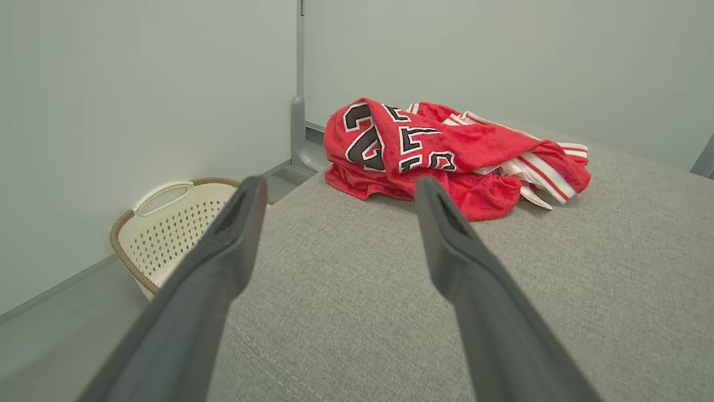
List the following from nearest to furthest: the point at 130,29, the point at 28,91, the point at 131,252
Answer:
the point at 28,91 < the point at 130,29 < the point at 131,252

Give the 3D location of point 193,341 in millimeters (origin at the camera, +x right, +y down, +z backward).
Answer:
(-29, 25, -63)

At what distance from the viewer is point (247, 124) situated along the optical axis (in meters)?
0.736

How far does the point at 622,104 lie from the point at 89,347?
1021 millimetres

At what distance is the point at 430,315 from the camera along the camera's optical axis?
0.833 feet

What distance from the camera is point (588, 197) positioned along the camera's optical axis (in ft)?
1.203

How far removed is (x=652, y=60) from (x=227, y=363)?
32.91 inches

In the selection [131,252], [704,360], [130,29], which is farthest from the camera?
[131,252]

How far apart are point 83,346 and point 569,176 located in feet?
2.183

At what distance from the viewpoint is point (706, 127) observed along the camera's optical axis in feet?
2.182

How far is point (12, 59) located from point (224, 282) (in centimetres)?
50.6

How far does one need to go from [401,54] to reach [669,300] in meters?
0.765

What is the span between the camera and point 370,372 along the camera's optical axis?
0.228 metres

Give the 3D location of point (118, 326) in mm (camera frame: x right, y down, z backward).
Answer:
(-370, 196, -543)

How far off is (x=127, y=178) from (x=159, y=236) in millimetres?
125

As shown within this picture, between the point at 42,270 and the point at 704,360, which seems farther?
the point at 42,270

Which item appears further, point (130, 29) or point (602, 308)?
point (130, 29)

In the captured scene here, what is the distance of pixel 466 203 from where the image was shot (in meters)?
0.327

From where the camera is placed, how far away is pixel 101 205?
1.735ft

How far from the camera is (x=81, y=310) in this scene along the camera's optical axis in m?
0.548

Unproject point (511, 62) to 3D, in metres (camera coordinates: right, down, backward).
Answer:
(0.333, -0.299, -0.774)

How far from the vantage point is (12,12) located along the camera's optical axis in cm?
34.6

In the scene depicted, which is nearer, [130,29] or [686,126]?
[130,29]
